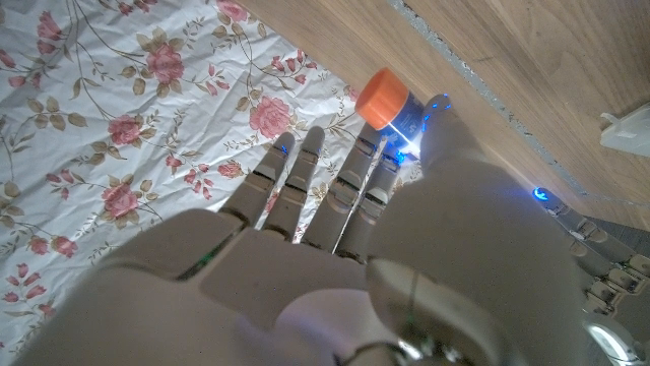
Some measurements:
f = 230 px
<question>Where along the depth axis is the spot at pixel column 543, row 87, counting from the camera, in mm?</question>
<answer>272 mm</answer>
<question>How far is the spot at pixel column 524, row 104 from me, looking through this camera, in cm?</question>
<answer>31 cm</answer>
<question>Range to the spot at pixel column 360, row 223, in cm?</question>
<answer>12 cm</answer>
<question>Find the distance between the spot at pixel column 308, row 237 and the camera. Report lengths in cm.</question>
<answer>11 cm</answer>
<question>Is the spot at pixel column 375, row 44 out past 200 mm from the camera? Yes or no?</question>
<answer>Yes</answer>
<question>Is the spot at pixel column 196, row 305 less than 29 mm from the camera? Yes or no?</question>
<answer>No</answer>
